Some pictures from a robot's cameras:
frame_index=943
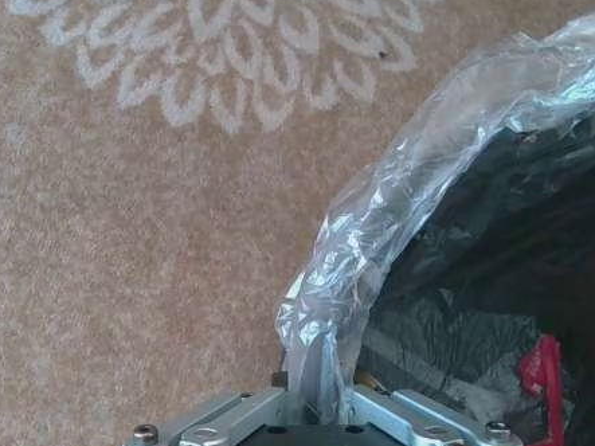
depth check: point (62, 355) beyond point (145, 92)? No.
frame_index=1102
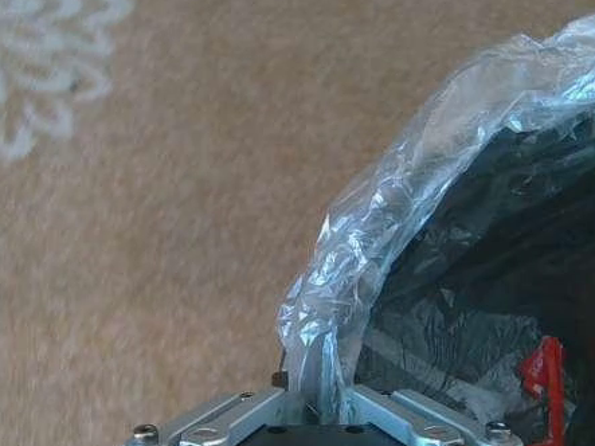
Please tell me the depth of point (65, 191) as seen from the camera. 49.1cm.
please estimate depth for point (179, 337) 47.0cm.
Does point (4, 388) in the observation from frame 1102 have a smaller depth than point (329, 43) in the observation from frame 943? Yes.
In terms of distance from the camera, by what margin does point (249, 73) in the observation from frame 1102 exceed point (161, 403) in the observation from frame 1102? 12.3cm.
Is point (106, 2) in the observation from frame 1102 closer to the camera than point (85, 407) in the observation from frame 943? No.
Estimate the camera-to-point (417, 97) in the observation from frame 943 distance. 54.1cm.
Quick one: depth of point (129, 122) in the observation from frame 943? 48.2cm.
